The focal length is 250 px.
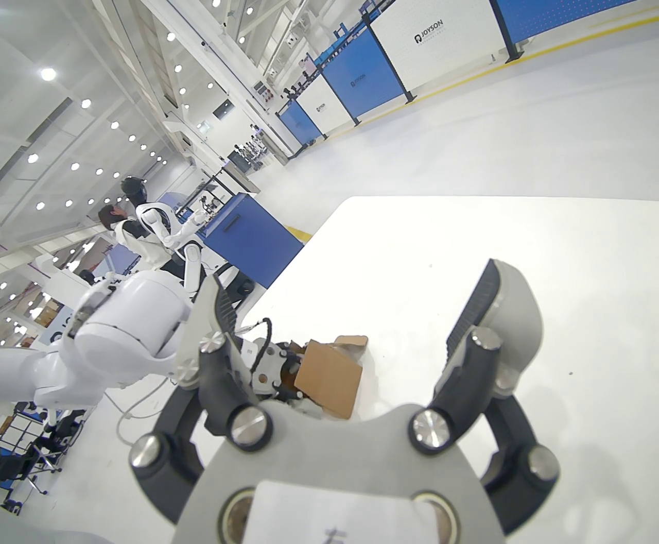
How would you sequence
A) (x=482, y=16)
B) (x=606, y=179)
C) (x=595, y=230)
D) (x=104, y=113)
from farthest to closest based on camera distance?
(x=104, y=113) > (x=482, y=16) > (x=606, y=179) > (x=595, y=230)

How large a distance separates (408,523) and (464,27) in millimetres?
3482

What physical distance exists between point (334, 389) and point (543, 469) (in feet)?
1.100

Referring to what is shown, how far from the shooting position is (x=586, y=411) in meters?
0.222

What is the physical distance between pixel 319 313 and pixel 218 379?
1.689 feet

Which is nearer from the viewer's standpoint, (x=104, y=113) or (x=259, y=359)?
(x=259, y=359)

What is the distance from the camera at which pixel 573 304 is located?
28.6cm

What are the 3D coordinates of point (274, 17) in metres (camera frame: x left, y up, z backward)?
(1.378, 5.160, -5.003)

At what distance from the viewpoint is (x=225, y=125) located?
596.6 cm

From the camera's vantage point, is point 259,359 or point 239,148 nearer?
point 259,359

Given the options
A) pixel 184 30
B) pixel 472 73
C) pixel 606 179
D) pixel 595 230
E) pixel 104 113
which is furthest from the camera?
pixel 104 113

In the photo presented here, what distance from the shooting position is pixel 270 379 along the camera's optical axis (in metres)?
0.315

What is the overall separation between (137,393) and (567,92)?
517.2 centimetres

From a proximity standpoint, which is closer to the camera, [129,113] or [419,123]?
[419,123]

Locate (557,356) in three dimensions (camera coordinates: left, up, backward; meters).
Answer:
(-0.240, -0.106, -0.266)

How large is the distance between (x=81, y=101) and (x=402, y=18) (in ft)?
19.027

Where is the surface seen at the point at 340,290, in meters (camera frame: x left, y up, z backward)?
(-0.008, -0.070, -0.586)

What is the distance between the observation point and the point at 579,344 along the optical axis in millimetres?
259

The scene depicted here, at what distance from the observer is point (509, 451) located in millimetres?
65

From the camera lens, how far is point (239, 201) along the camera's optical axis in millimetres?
1621

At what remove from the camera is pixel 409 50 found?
113.00 inches

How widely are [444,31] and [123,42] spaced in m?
5.100

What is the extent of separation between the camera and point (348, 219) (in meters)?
0.798
